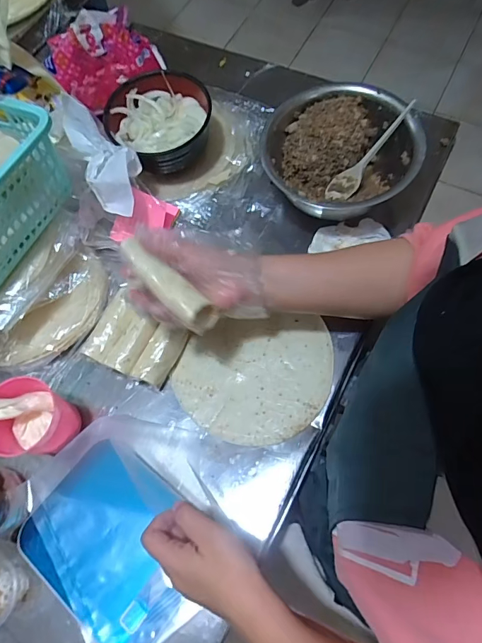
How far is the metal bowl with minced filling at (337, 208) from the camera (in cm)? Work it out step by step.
Edges: (260, 151), (425, 151)
Real size: about 21.5 cm
Apparent size = 425 - 260 = 165 px
Focal length: about 410 px
Distance from the camera = focal length * real size / apparent size = 410 * 21.5 / 165 = 53.4 cm
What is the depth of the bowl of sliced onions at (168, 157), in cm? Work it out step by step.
Edges: (102, 121), (209, 121)
Real size: about 14.9 cm
Apparent size = 209 - 102 = 107 px
Distance from the camera = focal length * real size / apparent size = 410 * 14.9 / 107 = 57.1 cm
